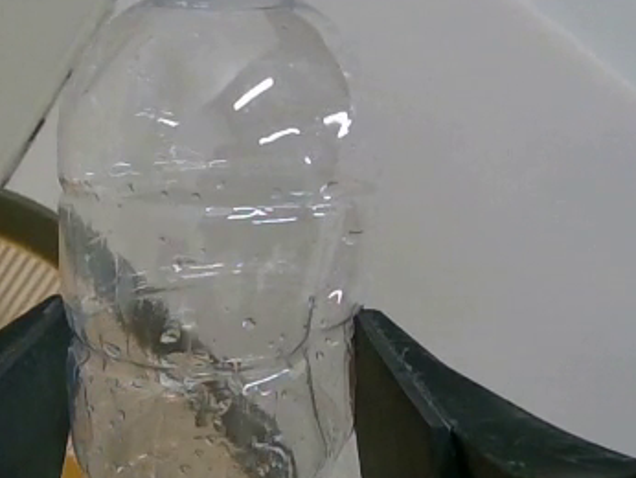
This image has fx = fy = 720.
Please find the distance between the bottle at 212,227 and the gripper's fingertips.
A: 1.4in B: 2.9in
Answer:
A
